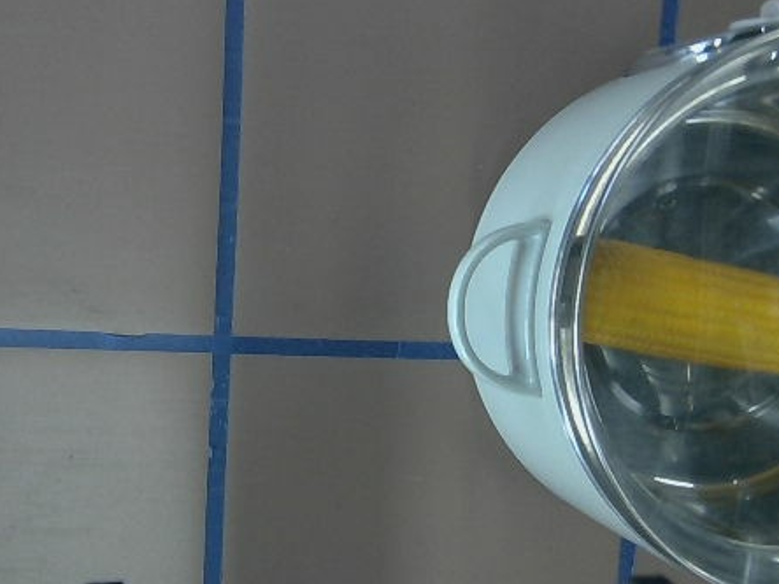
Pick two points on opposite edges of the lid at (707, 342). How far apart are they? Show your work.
Real size ≈ 21.0 cm
Opposite edges: (707, 62), (707, 576)
Apparent size = 576 - 62 = 514 px
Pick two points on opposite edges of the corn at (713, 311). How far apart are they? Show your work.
Real size ≈ 5.1 cm
Opposite edges: (702, 364), (723, 265)
Apparent size = √((723 - 702)² + (364 - 265)²) = 101 px
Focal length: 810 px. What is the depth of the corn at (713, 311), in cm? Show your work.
Depth = focal length × real size / apparent size = 810 × 5.1 / 101 = 40.9 cm
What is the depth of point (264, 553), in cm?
45.5
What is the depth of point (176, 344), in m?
0.441
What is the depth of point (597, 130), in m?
0.338
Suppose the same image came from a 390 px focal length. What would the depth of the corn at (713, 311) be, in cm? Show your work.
Depth = focal length × real size / apparent size = 390 × 5.1 / 101 = 19.7 cm
